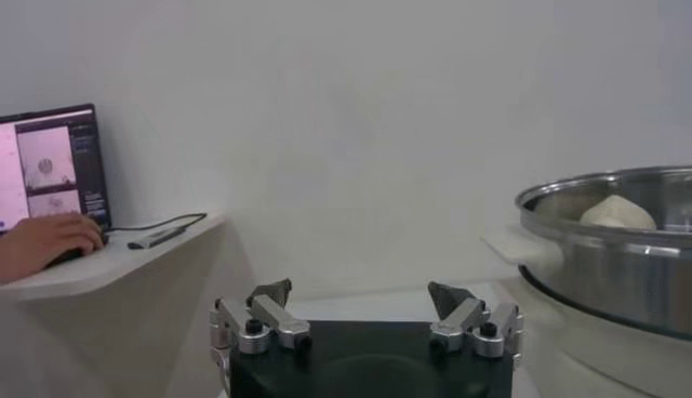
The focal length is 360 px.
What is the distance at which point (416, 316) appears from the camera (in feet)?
1.995

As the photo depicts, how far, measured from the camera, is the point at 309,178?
27.91 inches

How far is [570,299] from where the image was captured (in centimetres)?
30.0

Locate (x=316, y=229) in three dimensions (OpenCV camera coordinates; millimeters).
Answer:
(-64, 59, 724)

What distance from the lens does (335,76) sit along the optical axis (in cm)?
67.5

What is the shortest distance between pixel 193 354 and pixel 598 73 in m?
1.006

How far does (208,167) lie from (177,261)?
0.731 feet

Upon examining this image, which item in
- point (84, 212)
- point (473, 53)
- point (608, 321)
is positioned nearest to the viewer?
point (608, 321)

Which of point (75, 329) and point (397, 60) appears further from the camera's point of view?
point (75, 329)

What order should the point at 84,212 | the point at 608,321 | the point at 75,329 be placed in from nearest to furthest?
1. the point at 608,321
2. the point at 84,212
3. the point at 75,329

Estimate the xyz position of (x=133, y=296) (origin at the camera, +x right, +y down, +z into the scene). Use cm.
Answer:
(-48.8, 21.9, 80.4)

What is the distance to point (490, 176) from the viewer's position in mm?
671

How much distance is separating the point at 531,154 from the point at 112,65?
0.843 m

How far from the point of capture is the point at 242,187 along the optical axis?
0.727 metres

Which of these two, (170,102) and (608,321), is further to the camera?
(170,102)

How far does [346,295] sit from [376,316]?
0.115 meters

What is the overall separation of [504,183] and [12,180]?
0.983 metres

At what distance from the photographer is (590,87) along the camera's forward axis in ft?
2.060

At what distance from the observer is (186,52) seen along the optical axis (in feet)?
2.292

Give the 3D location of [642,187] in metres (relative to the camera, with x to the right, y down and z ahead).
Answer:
(0.361, -0.016, 0.431)

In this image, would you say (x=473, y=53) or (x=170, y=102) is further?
(x=170, y=102)

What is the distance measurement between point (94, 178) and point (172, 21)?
0.351 meters

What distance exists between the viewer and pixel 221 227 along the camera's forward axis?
747mm
